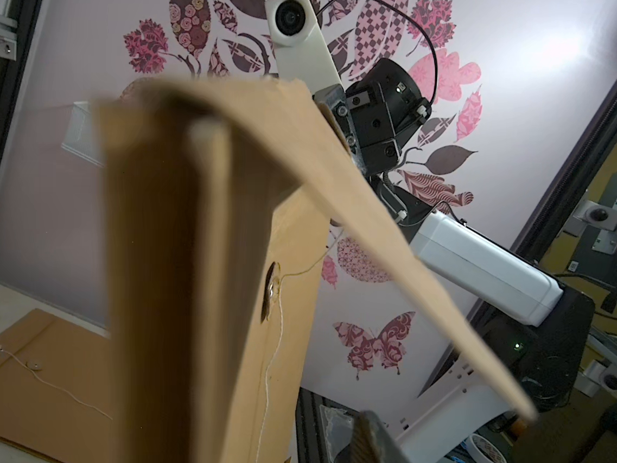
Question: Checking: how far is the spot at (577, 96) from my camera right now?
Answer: The spot at (577, 96) lies at roughly 71.2 centimetres from the camera.

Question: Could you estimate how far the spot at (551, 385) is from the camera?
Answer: The distance from the camera to the spot at (551, 385) is 41.9 centimetres.

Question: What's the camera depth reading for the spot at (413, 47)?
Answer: The z-distance from the camera to the spot at (413, 47) is 66.3 centimetres.

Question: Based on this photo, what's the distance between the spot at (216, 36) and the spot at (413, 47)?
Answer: Measured point to point, the spot at (216, 36) and the spot at (413, 47) are 34.7 centimetres apart.

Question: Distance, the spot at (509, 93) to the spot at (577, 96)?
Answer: The distance separating the spot at (509, 93) and the spot at (577, 96) is roughly 12.1 centimetres.

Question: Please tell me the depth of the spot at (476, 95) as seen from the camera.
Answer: From the lens, the spot at (476, 95) is about 69.5 centimetres away.

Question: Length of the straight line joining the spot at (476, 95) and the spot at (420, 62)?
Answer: From the spot at (476, 95) to the spot at (420, 62) it is 11.9 centimetres.

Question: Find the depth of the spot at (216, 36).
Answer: The camera sees the spot at (216, 36) at a depth of 62.2 centimetres.

